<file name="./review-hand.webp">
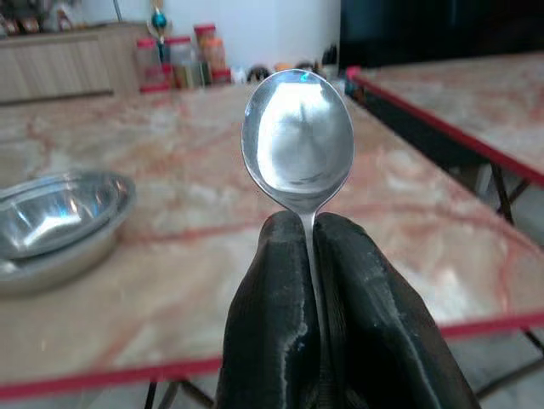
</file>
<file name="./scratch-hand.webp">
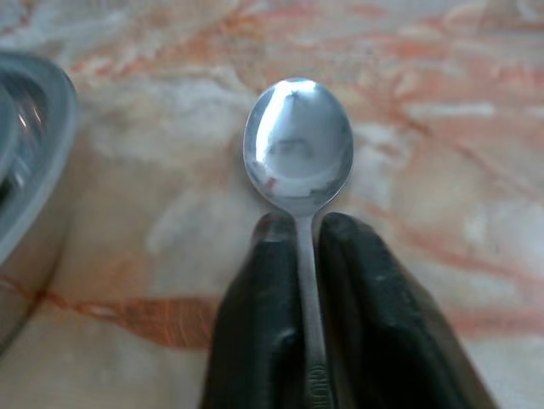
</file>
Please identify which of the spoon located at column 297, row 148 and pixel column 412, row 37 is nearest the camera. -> The spoon located at column 297, row 148.
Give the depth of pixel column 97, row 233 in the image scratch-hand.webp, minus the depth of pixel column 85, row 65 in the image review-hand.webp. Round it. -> -36 inches.
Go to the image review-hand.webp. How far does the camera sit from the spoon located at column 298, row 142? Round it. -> 5 inches.
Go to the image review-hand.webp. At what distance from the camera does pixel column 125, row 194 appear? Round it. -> 13 inches.
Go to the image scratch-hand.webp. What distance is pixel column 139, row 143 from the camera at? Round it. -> 6 inches.
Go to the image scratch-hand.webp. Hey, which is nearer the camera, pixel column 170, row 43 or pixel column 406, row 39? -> Pixel column 406, row 39.
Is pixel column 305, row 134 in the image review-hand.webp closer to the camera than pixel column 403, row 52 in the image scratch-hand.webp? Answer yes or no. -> Yes.
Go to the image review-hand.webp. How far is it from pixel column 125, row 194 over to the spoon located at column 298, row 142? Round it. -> 10 inches.
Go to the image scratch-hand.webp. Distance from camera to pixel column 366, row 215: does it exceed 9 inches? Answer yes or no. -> No.
